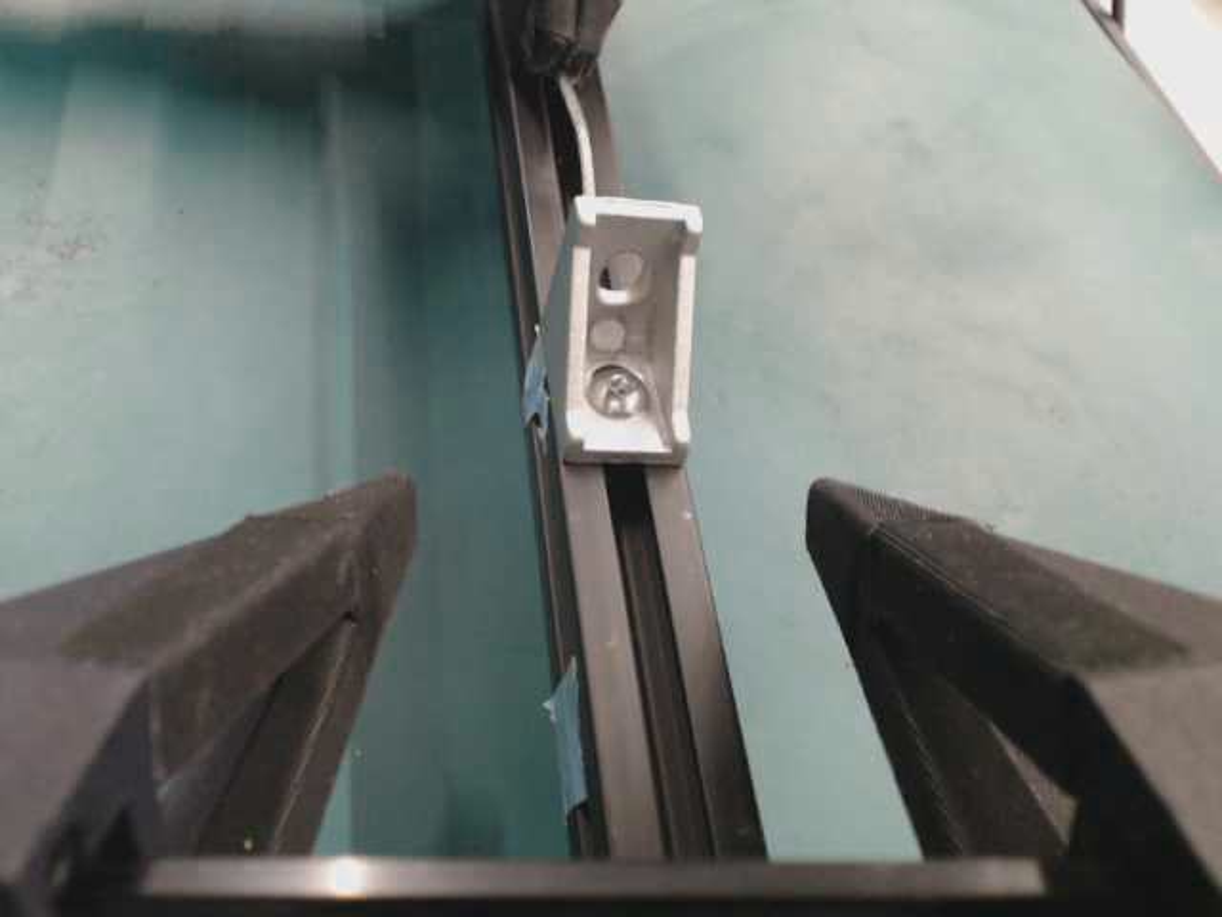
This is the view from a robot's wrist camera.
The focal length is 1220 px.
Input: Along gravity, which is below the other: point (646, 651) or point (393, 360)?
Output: point (393, 360)
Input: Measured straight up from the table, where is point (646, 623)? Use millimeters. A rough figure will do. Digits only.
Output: 32
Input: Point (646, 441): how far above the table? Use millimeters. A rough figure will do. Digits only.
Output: 40
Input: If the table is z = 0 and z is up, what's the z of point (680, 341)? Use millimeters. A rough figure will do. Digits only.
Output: 50
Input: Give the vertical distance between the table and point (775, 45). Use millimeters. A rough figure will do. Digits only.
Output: 0
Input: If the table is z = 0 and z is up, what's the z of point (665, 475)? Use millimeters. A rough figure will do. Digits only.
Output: 36
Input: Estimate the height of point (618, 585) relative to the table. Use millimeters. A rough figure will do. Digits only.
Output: 36
